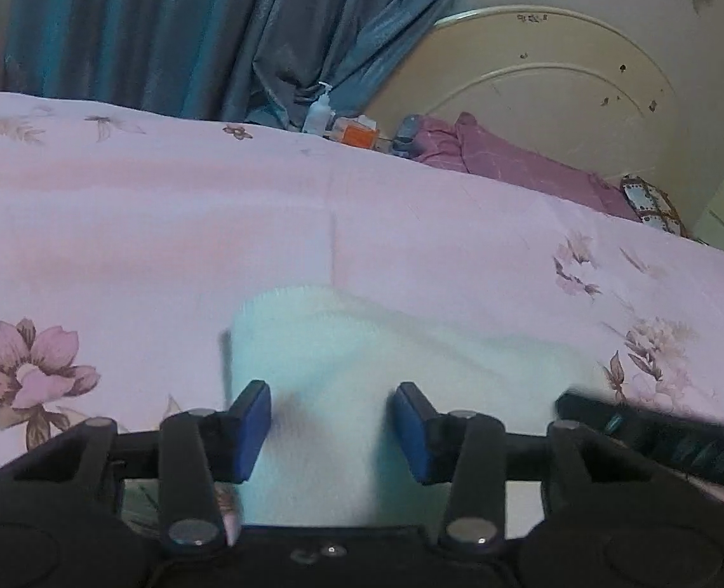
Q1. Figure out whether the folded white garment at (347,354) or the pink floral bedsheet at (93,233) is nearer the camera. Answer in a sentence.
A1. Depth-wise, of the pink floral bedsheet at (93,233) and the folded white garment at (347,354), the nearer is the folded white garment.

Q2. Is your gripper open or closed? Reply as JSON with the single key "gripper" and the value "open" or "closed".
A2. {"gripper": "open"}

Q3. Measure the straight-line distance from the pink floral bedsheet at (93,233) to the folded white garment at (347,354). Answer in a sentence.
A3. The direct distance between the pink floral bedsheet at (93,233) and the folded white garment at (347,354) works out to 141 millimetres.

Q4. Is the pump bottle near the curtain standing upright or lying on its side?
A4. The pump bottle is standing upright.

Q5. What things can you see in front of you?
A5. I can see a pale cloth, a pink floral bedsheet, a blue-grey curtain, a pump bottle, an orange and white item, pink pillows or bedding, and a cream headboard.

